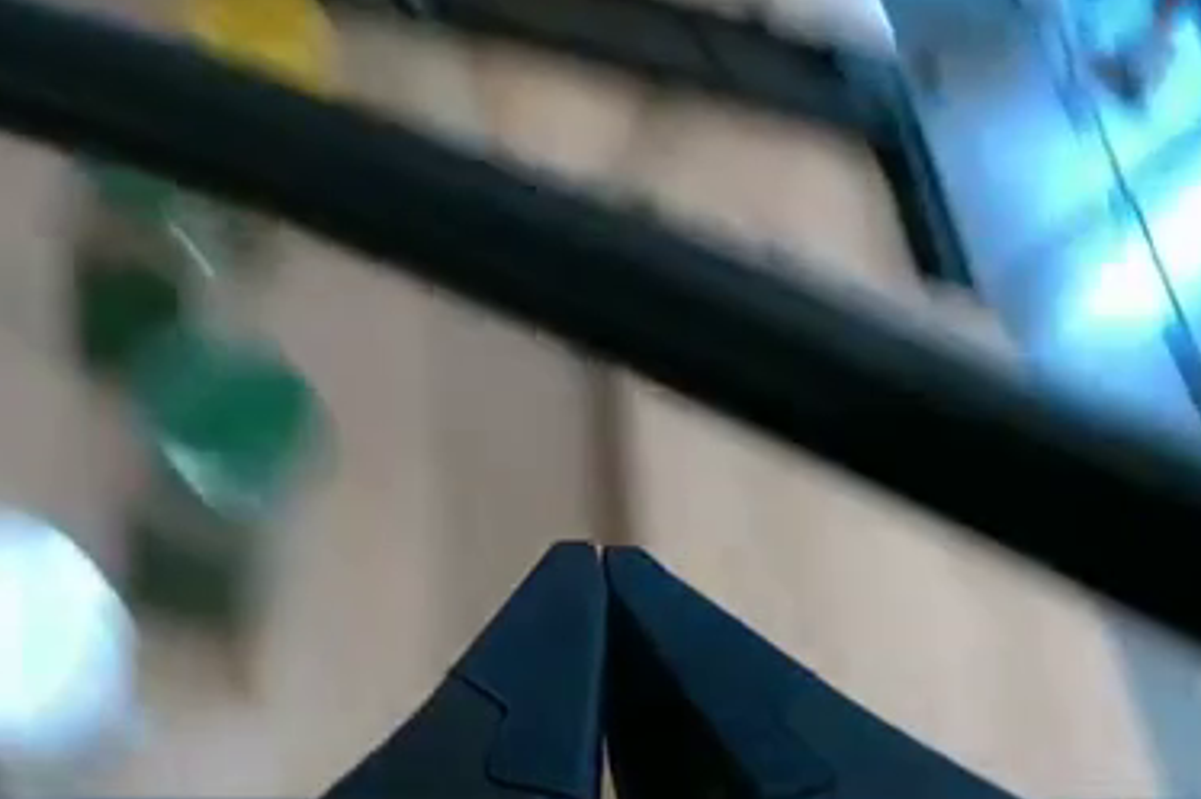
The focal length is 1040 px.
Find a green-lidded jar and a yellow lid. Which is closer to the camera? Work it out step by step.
Green-lidded jar: pixel (232, 405), depth ≈ 25.7 cm
Yellow lid: pixel (252, 14), depth ≈ 33.0 cm
Depths: 25.7 < 33.0
Answer: green-lidded jar
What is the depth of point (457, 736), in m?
0.065
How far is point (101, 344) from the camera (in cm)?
36.4
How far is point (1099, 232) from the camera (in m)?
2.394
